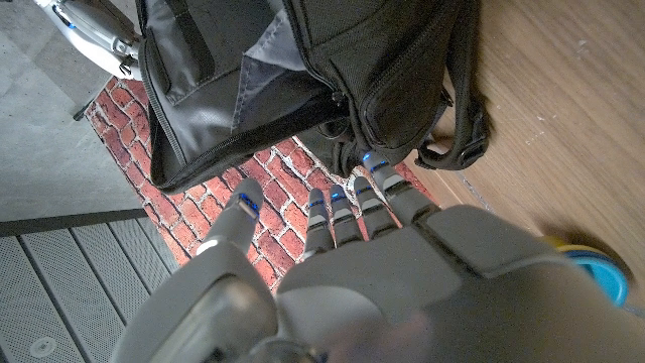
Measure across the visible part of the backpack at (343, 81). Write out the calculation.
Actual size ~ 29.1 cm
Edge pixels: (149, 97), (471, 72)
Size in pixels = sqrt((471 - 149)**2 + (97 - 72)**2) = 323 px
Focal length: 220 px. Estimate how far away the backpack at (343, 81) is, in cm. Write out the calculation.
Depth = focal length * actual size / size in pixels = 220 * 29.1 / 323 = 19.8 cm
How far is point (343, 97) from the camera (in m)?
0.199
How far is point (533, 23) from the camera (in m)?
0.157
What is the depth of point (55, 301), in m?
1.055
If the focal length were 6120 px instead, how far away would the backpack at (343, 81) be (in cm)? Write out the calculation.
Depth = focal length * actual size / size in pixels = 6120 * 29.1 / 323 = 551.4 cm
